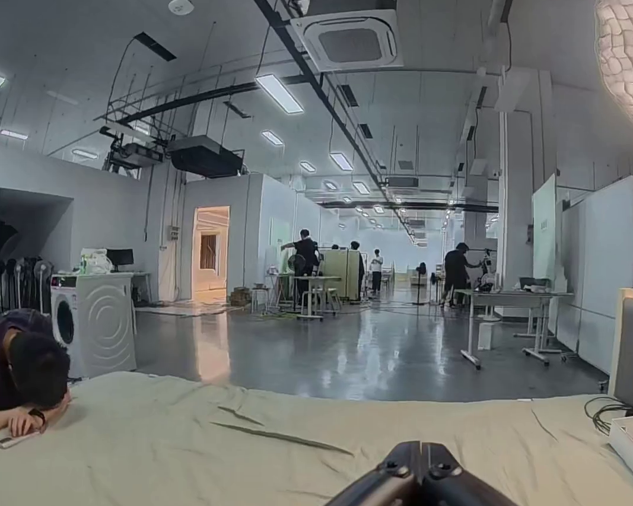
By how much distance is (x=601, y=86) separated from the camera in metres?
4.59

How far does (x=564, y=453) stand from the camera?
516 millimetres

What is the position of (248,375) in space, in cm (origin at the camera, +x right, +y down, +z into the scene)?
(-65.6, 106.5, 291.6)

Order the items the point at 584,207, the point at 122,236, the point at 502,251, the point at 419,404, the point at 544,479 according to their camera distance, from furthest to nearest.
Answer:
1. the point at 122,236
2. the point at 502,251
3. the point at 584,207
4. the point at 419,404
5. the point at 544,479

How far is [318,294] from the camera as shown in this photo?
6443mm

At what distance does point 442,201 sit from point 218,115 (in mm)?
5468

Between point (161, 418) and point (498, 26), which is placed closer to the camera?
point (161, 418)

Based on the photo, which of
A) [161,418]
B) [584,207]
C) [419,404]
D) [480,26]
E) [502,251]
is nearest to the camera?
[161,418]

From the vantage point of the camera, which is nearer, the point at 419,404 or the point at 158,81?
the point at 419,404

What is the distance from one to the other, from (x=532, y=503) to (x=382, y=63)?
419.9 cm

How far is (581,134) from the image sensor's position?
17.228 ft

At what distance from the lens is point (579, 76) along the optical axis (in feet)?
15.15

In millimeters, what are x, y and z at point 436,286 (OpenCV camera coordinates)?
(2446, 673, 6577)

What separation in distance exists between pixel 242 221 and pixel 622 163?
8511 mm

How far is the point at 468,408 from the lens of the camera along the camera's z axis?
0.86 meters

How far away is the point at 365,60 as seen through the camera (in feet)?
11.70

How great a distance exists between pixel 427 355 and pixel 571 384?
1.59 meters

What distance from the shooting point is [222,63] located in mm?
5254

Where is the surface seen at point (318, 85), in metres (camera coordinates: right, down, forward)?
(-0.099, -2.578, 4.938)

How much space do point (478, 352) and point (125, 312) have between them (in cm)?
358.2

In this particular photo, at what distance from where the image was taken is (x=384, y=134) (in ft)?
25.55

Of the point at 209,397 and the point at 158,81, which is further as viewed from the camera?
the point at 158,81

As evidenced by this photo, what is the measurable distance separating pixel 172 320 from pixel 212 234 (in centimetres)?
299.8
